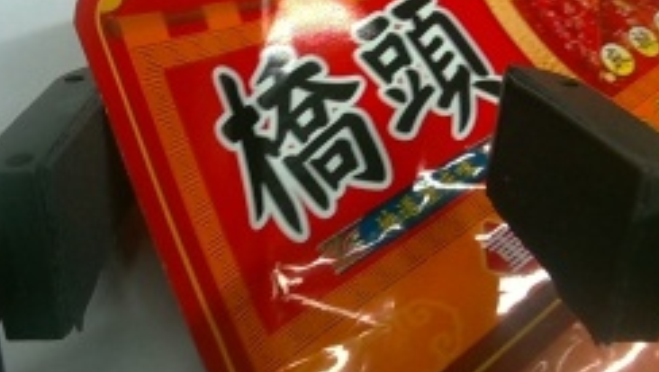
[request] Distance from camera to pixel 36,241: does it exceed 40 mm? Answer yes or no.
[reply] yes
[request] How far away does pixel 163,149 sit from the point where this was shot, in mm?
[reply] 88 mm.
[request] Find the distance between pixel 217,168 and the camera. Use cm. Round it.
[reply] I'd say 9 cm.
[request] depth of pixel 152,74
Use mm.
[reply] About 88 mm.
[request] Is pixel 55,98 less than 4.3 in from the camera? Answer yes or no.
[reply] yes
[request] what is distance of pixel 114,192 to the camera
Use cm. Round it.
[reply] Around 9 cm.
